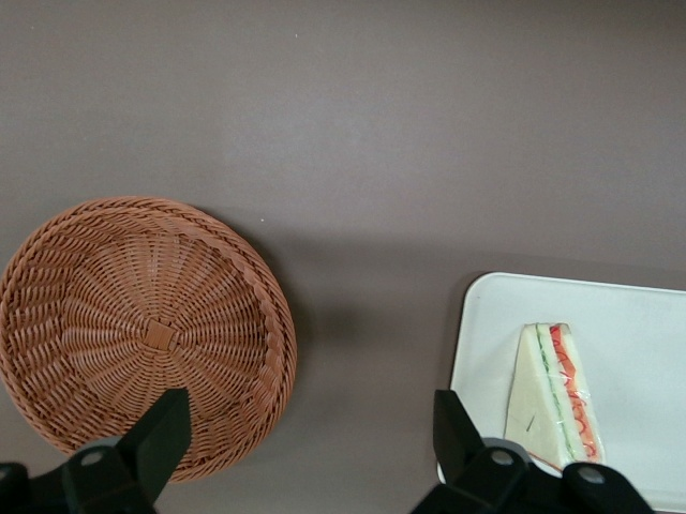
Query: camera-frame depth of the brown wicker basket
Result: 17 inches
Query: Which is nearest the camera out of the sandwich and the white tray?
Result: the sandwich
